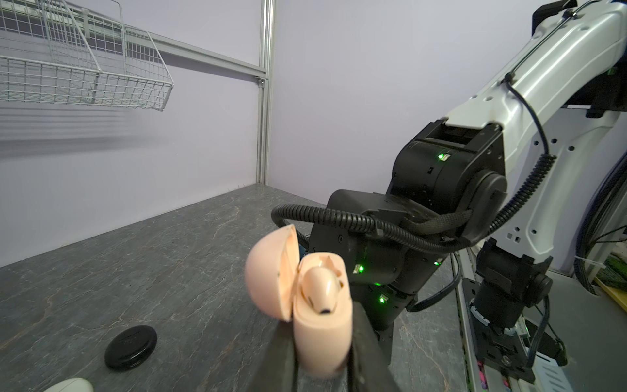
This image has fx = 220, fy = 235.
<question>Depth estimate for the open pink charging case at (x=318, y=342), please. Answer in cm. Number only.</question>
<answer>6.7</answer>
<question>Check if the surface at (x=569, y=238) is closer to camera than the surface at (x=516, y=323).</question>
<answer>no</answer>
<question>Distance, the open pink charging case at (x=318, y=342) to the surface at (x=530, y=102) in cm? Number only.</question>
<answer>24.8</answer>
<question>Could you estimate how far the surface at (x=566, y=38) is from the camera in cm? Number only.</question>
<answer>20.0</answer>
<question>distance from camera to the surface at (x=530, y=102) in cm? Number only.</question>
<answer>18.9</answer>
